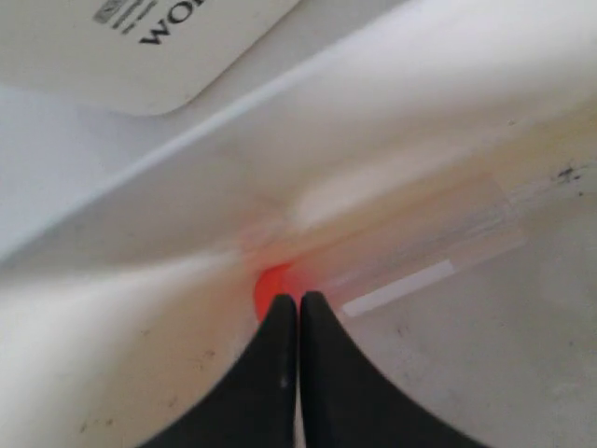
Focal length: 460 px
* **the white printed card at (159, 48) observed depth:** 18.7 cm.
* **the spot at pixel (141, 161) distance from lens:** 25.5 cm.
* **distance the spot at pixel (27, 55) to the white printed card at (159, 48):** 5.0 cm.
* **the spot at pixel (173, 142) depth (from camera):** 24.7 cm.
* **distance between the spot at pixel (554, 204) and the spot at pixel (173, 142):** 18.1 cm.
* **distant one of the spot at pixel (554, 204), the spot at pixel (336, 17):** The spot at pixel (336, 17).
* **depth to the spot at pixel (290, 39):** 22.3 cm.
* **the spot at pixel (48, 104) camera distance:** 28.7 cm.
